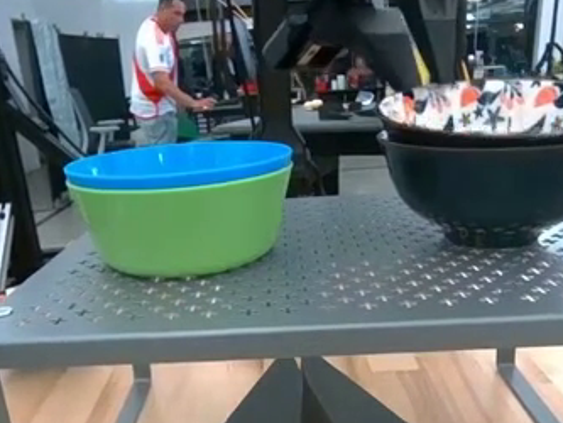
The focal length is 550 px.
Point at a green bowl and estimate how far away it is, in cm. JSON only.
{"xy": [198, 230], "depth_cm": 24.8}
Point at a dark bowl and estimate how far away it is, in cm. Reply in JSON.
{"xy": [496, 192], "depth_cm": 23.3}
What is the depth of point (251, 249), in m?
0.27
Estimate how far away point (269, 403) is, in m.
0.08
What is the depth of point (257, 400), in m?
0.08
